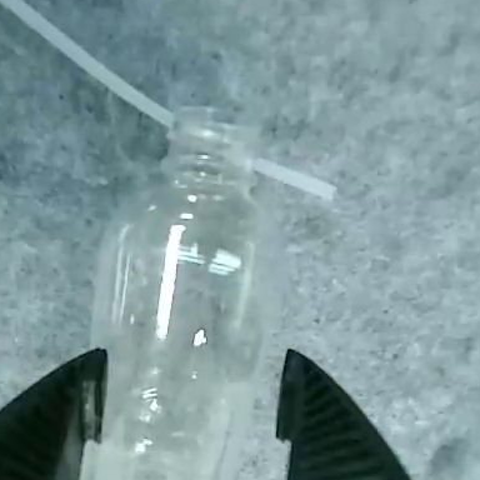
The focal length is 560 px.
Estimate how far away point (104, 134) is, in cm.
13.6
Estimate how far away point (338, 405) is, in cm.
10.7
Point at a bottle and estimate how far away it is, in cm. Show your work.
Location: (176, 323)
Edge pixels: (93, 331), (260, 343)
Size in pixels = √((260 - 93)² + (343 - 331)²) = 167 px
Real size ≈ 4.5 cm
Depth = focal length × real size / size in pixels = 560 × 4.5 / 167 = 15.1 cm
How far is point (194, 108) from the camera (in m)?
0.132
